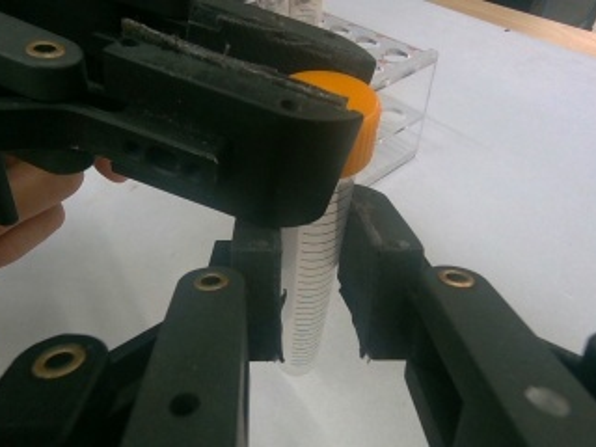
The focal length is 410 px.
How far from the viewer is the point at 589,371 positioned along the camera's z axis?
60 millimetres

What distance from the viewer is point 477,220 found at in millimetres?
239

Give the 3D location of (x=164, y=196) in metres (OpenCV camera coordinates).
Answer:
(-0.087, -0.018, 0.260)

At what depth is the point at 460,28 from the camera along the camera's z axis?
0.415 meters

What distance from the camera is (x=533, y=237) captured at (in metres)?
0.229

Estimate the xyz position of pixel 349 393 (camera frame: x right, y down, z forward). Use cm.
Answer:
(2.2, 7.3, 17.4)

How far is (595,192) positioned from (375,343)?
9.38 inches

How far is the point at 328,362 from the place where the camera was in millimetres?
183

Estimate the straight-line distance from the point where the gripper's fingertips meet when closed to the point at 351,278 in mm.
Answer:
25

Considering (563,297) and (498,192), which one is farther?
(498,192)

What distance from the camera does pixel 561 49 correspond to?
1.233 feet

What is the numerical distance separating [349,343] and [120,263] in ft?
0.437

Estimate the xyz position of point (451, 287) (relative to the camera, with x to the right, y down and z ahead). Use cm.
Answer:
(2.7, 1.1, 7.1)

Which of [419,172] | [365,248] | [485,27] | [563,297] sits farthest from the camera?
[485,27]

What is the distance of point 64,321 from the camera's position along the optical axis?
0.200m

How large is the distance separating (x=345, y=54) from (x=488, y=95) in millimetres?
294

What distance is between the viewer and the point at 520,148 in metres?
0.283

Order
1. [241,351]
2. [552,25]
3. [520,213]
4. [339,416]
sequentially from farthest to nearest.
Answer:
[552,25]
[520,213]
[339,416]
[241,351]

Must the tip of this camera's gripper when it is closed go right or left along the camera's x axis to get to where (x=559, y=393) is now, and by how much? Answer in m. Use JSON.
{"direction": "right", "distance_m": 0.027}

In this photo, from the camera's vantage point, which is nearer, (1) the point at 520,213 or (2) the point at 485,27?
(1) the point at 520,213

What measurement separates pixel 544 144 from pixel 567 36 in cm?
23.7

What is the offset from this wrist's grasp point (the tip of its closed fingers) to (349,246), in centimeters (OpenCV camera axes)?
(0.7, -0.1, -2.3)

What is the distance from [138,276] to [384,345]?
17.0cm

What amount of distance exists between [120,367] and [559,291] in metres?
0.213

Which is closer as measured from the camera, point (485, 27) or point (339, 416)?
point (339, 416)

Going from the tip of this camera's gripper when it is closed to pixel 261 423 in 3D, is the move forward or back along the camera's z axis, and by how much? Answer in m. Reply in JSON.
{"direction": "forward", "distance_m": 0.054}

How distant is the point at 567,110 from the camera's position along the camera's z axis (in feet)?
1.021
